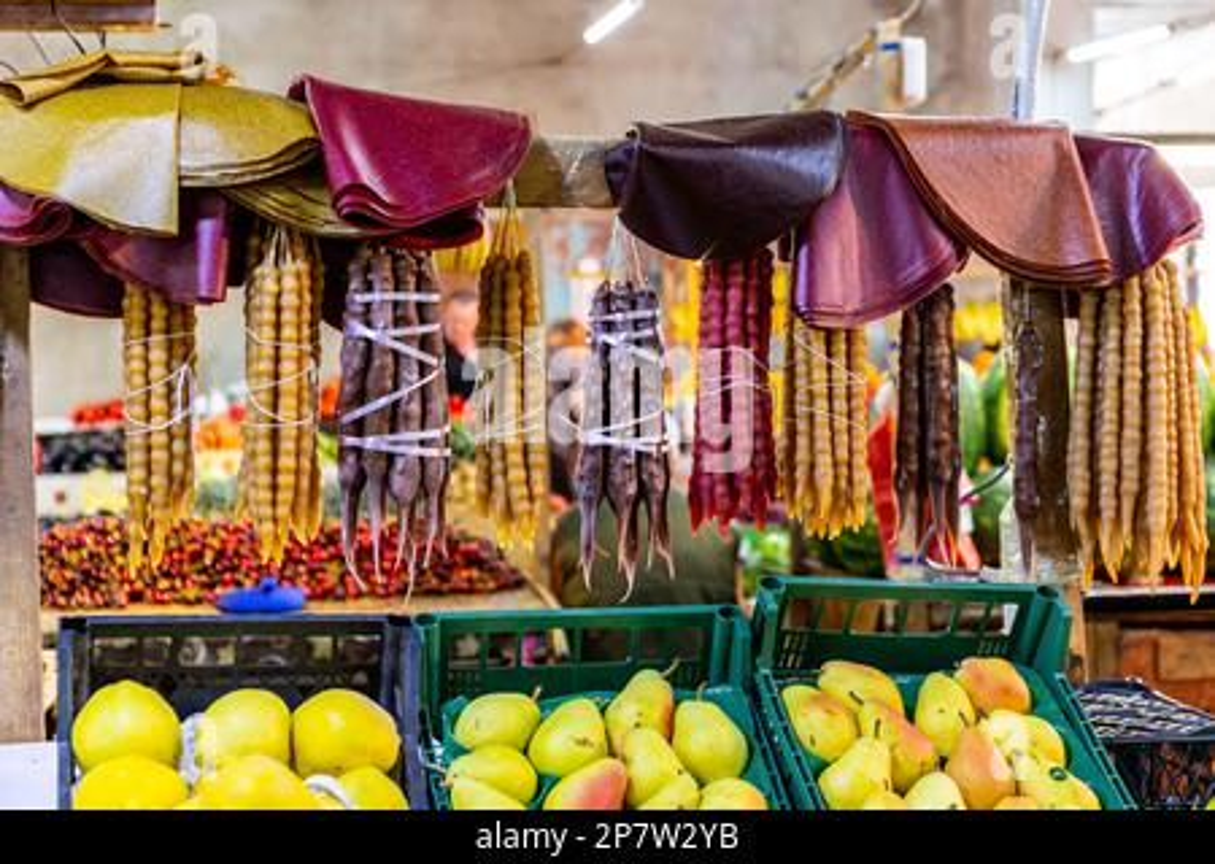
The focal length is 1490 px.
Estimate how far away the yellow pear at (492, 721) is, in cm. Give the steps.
Opposite edges: (455, 721), (540, 720)
Actual size ≈ 11.8 cm
Size in the image = √((540 - 455)² + (721 - 720)²) = 85 px
Distance from the camera = focal length × actual size / size in the image = 1490 × 11.8 / 85 = 206.8 cm
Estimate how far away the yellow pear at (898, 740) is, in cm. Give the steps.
Opposite edges: (865, 700), (916, 780)
Actual size ≈ 13.1 cm
Size in the image = √((916 - 865)² + (780 - 700)²) = 95 px
Distance from the camera = focal length × actual size / size in the image = 1490 × 13.1 / 95 = 205.5 cm
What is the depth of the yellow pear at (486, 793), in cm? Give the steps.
Opposite edges: (450, 803), (524, 804)
Actual size ≈ 9.3 cm
Size in the image = √((524 - 450)² + (804 - 803)²) = 74 px
Distance from the camera = focal length × actual size / size in the image = 1490 × 9.3 / 74 = 187.3 cm
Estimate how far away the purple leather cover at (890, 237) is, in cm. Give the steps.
Opposite edges: (861, 122), (861, 326)
Actual size ≈ 33.4 cm
Size in the image = 326 - 122 = 204 px
Distance from the camera = focal length × actual size / size in the image = 1490 × 33.4 / 204 = 244.0 cm
